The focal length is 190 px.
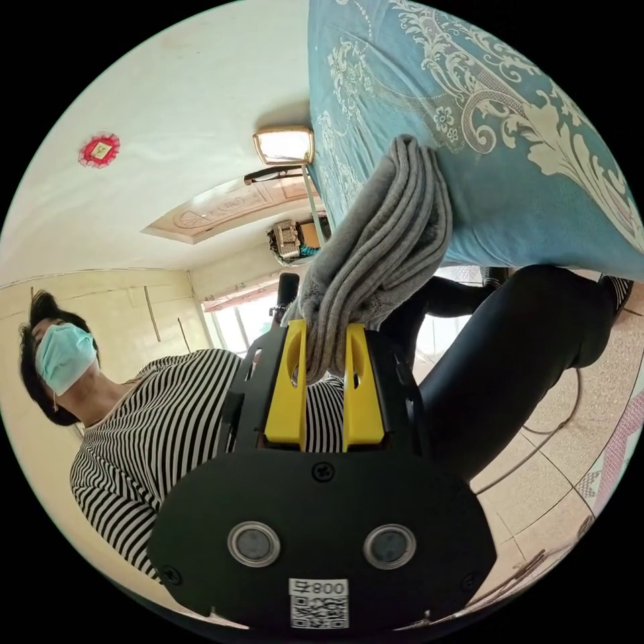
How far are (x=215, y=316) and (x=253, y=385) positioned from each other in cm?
433.6

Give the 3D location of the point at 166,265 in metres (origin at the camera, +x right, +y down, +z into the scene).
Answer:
(-2.739, -1.036, 2.447)

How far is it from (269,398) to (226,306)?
3857mm

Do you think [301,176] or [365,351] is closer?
[365,351]

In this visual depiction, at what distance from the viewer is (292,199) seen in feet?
6.540

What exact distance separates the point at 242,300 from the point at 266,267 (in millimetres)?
783

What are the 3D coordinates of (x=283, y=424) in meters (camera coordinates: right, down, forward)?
(-0.015, 0.036, 0.062)

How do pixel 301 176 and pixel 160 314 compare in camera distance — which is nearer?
pixel 301 176

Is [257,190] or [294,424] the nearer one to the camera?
[294,424]

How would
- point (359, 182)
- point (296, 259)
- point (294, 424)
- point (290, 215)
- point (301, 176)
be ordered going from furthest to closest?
1. point (296, 259)
2. point (290, 215)
3. point (301, 176)
4. point (359, 182)
5. point (294, 424)

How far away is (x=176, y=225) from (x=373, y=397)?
8.391 ft

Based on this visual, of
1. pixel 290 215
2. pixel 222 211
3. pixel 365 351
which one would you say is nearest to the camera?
pixel 365 351

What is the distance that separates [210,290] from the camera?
332.0cm

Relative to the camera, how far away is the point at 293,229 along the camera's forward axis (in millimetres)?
2403

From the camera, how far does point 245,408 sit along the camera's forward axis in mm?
66

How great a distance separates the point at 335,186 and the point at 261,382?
0.961 m

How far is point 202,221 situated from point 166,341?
2.014 m

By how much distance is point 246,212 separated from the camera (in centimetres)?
201.6

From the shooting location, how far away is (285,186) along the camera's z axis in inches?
64.46

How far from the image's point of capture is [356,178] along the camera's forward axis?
40.9 centimetres

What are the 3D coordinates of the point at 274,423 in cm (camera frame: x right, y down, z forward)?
(-1.9, 3.6, 6.2)

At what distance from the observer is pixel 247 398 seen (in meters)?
0.069

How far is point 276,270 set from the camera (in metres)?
3.296
